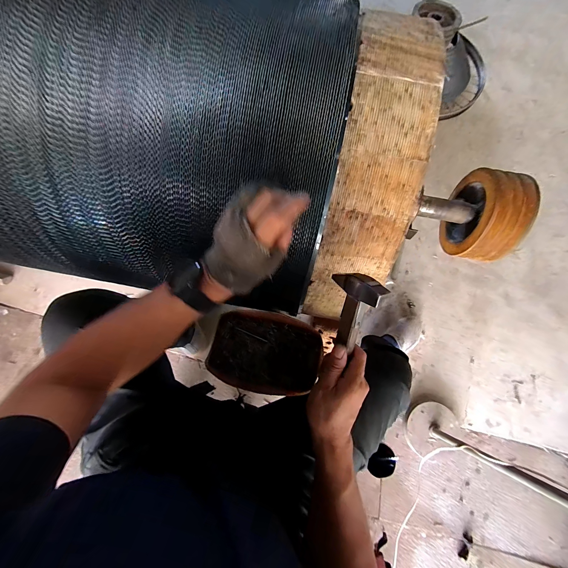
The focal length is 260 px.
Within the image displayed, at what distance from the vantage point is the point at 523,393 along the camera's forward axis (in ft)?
2.894

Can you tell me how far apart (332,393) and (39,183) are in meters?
0.500

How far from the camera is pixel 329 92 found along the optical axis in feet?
1.079

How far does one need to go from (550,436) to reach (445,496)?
0.398m

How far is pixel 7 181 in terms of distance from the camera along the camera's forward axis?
0.380 metres

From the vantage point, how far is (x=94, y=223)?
40.6cm

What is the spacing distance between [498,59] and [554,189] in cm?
79.4

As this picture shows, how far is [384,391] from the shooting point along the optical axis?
448mm

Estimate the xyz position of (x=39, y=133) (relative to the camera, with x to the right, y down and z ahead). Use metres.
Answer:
(-0.324, -0.199, 0.350)

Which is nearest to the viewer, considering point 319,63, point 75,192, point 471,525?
point 319,63

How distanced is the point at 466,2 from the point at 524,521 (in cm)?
226.0

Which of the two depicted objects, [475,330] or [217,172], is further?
[475,330]

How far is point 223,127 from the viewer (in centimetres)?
33.6

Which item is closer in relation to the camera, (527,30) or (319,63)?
(319,63)

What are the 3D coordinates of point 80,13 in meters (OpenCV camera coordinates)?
(-0.257, -0.342, 0.334)

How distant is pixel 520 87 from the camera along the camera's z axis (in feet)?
4.223

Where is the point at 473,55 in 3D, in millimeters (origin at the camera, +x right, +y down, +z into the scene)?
(844, -1017, 1177)

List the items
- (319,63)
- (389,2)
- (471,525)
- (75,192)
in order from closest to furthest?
(319,63) → (75,192) → (471,525) → (389,2)

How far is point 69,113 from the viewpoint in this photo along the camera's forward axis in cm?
33.8

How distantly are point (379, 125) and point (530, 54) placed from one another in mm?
1819

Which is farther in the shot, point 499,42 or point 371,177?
point 499,42

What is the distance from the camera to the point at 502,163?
1.138 meters

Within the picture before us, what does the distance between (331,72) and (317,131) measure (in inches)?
2.80
